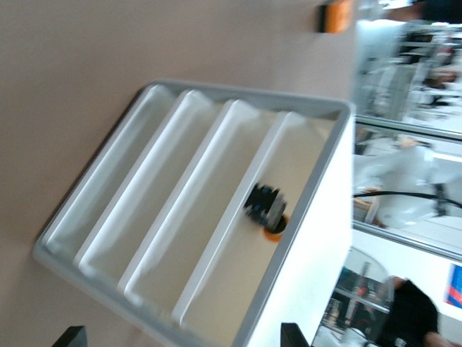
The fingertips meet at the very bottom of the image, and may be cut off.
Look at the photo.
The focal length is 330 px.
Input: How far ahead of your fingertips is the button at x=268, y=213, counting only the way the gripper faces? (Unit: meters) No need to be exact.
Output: 0.18 meters.
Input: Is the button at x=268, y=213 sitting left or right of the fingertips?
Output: Right.
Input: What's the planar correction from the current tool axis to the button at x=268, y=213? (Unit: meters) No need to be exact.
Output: Right by 0.07 meters; up by 0.04 meters.
